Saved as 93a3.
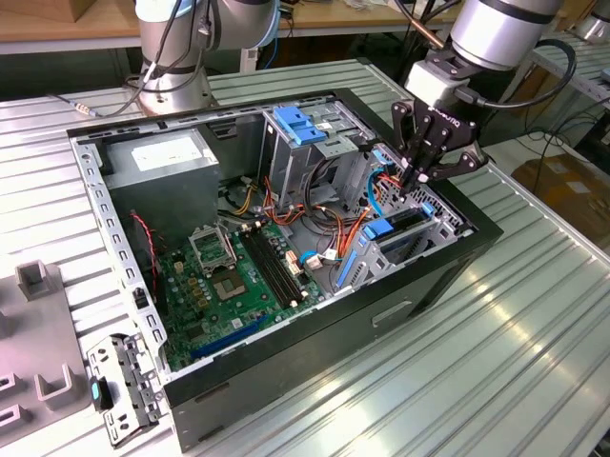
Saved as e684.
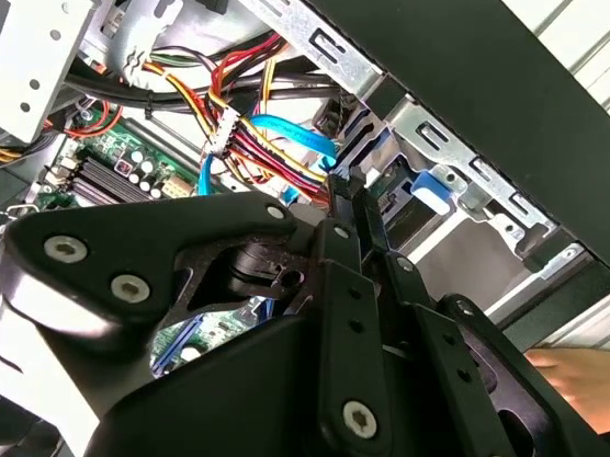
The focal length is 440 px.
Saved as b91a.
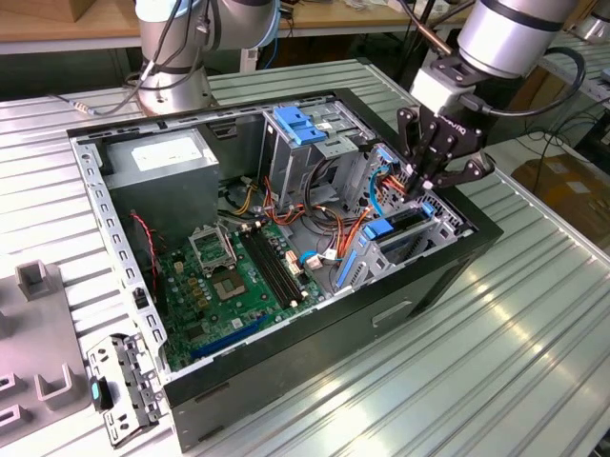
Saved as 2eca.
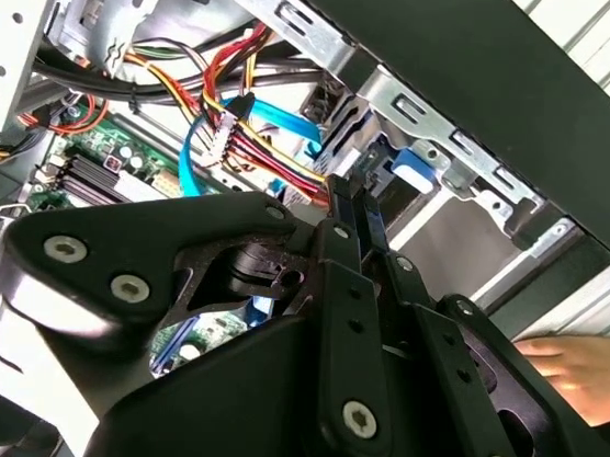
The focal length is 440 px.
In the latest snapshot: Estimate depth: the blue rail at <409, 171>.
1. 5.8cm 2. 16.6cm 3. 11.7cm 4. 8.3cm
2
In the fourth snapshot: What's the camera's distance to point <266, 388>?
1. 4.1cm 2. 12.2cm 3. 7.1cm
3
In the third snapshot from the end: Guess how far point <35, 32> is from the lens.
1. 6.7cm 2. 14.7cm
2
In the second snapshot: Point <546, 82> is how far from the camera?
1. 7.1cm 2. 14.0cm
2
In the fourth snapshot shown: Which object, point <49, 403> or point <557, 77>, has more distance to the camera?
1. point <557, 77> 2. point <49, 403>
1
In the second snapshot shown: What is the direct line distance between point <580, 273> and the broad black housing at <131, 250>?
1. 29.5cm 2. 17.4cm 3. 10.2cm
2
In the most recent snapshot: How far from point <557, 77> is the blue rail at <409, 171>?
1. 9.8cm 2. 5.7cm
2
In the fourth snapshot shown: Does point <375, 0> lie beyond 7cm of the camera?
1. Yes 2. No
1
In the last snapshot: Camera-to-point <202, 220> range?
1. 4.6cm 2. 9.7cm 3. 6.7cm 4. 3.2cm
2
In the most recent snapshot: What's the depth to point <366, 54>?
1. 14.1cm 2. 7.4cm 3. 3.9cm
1
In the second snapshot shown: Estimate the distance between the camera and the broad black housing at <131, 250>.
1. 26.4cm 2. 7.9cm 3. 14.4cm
2
